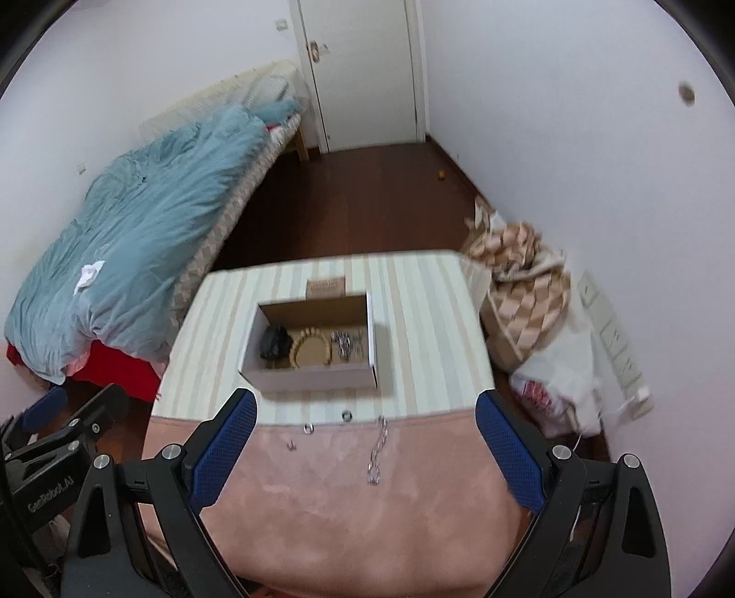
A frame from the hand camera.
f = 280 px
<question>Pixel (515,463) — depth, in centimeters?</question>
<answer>It's 7.2cm away.</answer>
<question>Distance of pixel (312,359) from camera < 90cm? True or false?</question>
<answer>true</answer>
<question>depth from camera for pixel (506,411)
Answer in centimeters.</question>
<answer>Maybe 8.8cm.</answer>
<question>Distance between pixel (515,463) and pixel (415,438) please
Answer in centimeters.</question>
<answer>About 29.1cm apart.</answer>
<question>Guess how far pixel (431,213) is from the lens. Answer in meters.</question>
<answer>Estimated at 1.425m.</answer>
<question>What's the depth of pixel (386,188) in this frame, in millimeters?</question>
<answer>The camera is 1646mm from pixel (386,188).</answer>
